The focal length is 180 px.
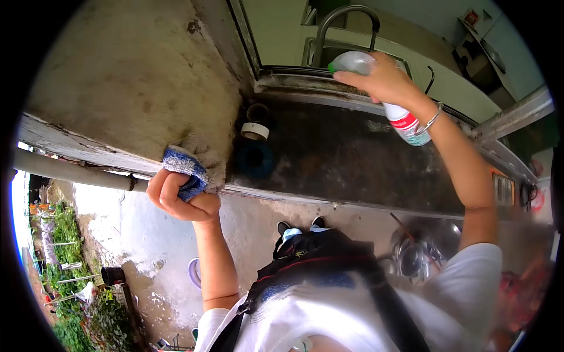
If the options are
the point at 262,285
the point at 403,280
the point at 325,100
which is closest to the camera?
the point at 403,280

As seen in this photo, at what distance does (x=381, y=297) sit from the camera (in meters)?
0.176

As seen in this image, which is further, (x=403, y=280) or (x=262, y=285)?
(x=262, y=285)

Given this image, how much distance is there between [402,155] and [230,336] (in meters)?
0.446

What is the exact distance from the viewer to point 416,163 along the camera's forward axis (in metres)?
0.325

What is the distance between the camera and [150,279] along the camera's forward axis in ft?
5.193

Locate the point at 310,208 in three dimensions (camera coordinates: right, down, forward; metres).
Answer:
(0.168, 0.171, 1.445)

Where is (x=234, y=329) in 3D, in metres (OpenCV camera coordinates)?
(-0.074, 0.195, 0.181)

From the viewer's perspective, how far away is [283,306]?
19.0 centimetres

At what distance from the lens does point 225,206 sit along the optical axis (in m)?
1.610

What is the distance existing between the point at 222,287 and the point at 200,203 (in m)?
0.194

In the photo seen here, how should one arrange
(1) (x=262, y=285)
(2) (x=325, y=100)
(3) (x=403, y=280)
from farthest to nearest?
(2) (x=325, y=100) → (1) (x=262, y=285) → (3) (x=403, y=280)

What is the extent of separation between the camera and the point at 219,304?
28.1cm

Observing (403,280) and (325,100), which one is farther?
(325,100)

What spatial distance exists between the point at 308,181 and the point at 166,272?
7.262 ft

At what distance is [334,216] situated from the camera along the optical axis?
4.576 ft

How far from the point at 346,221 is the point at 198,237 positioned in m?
1.318

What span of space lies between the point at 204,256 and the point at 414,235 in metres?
1.378

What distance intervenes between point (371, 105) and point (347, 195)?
0.191 metres

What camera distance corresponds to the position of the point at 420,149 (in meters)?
0.326

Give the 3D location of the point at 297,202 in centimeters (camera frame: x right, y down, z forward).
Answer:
(6.7, 12.6, 144.1)

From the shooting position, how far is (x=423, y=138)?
0.243m
